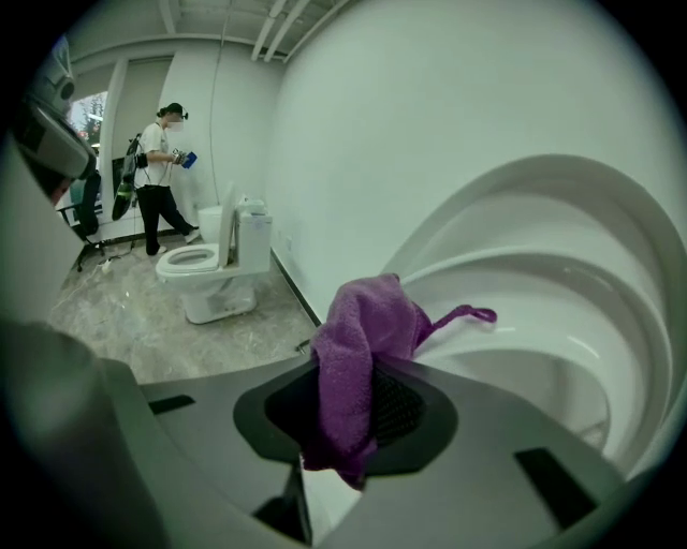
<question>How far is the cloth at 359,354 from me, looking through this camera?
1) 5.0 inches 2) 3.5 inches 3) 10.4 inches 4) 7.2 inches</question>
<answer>2</answer>
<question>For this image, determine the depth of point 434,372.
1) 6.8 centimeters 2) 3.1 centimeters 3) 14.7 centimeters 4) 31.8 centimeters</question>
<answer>1</answer>
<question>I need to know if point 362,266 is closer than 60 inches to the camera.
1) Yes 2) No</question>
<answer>1</answer>
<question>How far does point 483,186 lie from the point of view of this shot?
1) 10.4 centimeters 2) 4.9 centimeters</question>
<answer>1</answer>
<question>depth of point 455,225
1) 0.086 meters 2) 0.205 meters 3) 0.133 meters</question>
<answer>3</answer>
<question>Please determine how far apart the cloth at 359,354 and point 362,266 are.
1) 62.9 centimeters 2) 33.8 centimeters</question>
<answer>1</answer>
